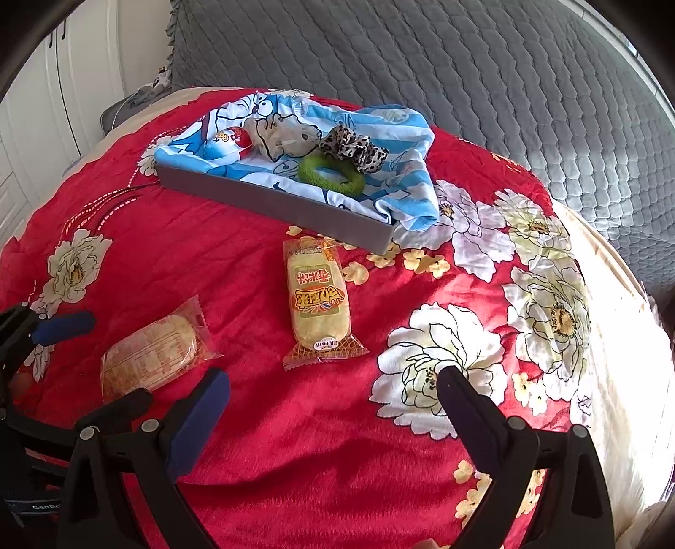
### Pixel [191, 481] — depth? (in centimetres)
Around 11.1 cm.

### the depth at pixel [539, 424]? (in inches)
It's roughly 5.7 in from the lens.

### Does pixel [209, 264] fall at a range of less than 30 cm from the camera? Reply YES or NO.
YES

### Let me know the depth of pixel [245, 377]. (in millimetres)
159 mm or so.

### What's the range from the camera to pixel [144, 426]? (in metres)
Maybe 0.061 m.

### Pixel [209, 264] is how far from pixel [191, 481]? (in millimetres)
roughly 170 mm

